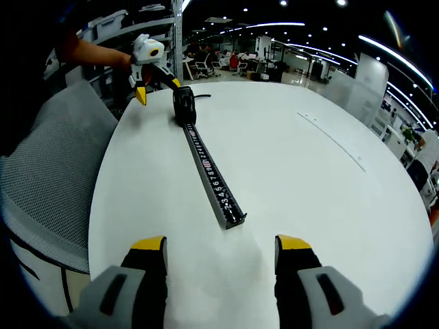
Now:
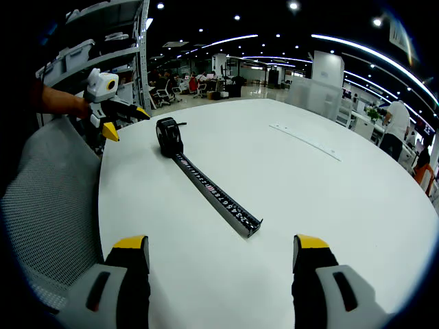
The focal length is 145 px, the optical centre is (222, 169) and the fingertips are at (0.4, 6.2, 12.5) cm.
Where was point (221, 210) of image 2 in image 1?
[208, 191]
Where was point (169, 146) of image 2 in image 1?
[181, 114]
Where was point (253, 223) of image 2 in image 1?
[236, 215]
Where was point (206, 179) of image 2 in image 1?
[207, 154]
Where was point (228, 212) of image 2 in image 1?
[214, 194]
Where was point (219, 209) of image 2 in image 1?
[207, 189]
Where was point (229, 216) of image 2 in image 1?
[214, 199]
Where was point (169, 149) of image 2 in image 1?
[181, 117]
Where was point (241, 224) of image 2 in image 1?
[222, 212]
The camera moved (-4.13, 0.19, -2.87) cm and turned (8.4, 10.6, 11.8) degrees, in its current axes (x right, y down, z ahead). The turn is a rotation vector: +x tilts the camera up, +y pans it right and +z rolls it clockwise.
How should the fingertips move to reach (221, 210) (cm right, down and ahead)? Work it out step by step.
In image 1: (208, 191)
Lens distortion: small
Corrected for the turn = (208, 191) rotated by (-8.4, -10.6, -11.8) degrees = (187, 220)
Shift in x = 187 - 221 = -34 px
Pixels from centre = 187 - 222 = -35 px
Depth = (focal length * move right - pixels from centre * move ahead) / shift = (145 * (-4.13) - (-35) * (-2.87)) / (-34) = (-598.85 - 100.45) / (-34) = -699.3 / (-34) = 20.6 cm
Right of the camera ≈ -0.1 cm
Down from the camera ≈ 6.0 cm
From the fingertips = (right, down, depth) - fingertips = (-0.1, 6.0, 20.6) - (0.4, 6.2, 12.5) = (-0.5, -0.2, 8.1) cm
Between the fingers? no
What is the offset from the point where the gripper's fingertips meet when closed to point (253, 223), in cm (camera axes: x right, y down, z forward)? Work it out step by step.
In image 1: (236, 215)
Lens distortion: small
Corrected for the turn = (236, 215) rotated by (-8.4, -10.6, -11.8) degrees = (221, 238)
Shift in x = 221 - 253 = -32 px
Pixels from centre = 221 - 222 = -1 px
Depth = (focal length * move right - pixels from centre * move ahead) / shift = (145 * (-4.13) - (-1) * (-2.87)) / (-32) = (-598.85 - 2.87) / (-32) = -601.72 / (-32) = 18.8 cm
Right of the camera ≈ 4.3 cm
Down from the camera ≈ 7.5 cm
From the fingertips = (right, down, depth) - fingertips = (4.3, 7.5, 18.8) - (0.4, 6.2, 12.5) = (3.9, 1.3, 6.3) cm
Between the fingers? no
